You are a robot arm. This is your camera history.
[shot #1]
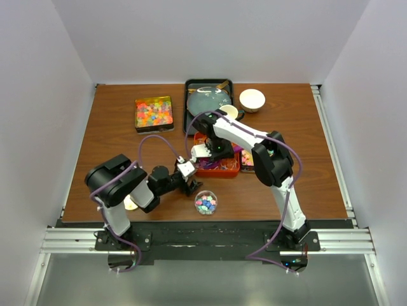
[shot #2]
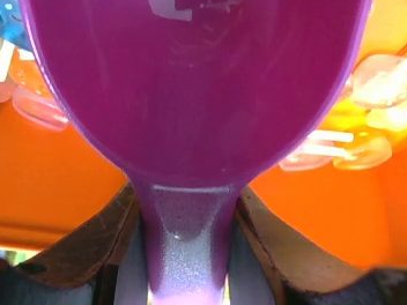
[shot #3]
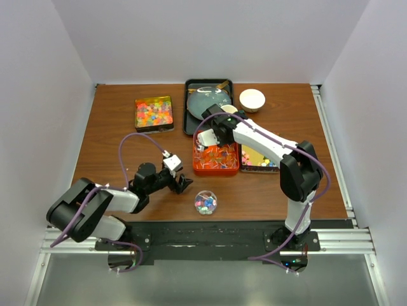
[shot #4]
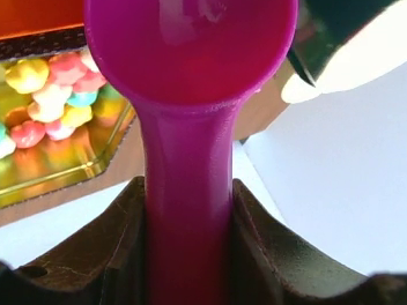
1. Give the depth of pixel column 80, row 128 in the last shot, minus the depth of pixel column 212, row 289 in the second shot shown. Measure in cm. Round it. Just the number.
22
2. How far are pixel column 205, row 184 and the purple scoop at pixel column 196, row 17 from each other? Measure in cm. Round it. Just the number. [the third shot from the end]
3
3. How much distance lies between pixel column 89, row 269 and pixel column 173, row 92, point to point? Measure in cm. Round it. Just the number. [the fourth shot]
4
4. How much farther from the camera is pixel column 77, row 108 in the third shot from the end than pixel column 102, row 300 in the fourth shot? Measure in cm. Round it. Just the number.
2
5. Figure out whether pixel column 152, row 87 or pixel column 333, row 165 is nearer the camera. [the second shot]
pixel column 152, row 87
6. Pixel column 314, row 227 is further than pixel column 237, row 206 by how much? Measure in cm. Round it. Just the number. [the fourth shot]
56
